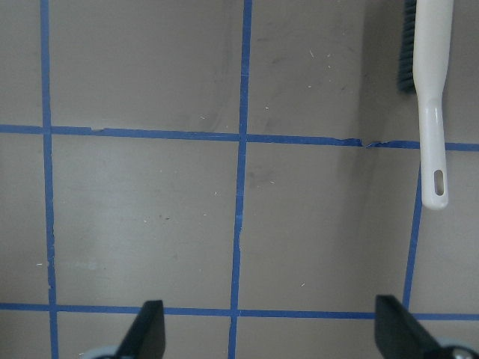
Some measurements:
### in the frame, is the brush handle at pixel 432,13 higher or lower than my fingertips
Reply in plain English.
In the frame, the brush handle at pixel 432,13 appears higher than the fingertips.

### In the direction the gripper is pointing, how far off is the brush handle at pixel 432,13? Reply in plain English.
Looking down the gripper's axis, the fingertips are behind the brush handle at pixel 432,13 by 24.0 centimetres.

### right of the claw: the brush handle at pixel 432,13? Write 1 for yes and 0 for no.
1

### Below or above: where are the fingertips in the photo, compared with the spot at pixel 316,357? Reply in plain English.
In the photo, the fingertips are above the spot at pixel 316,357.

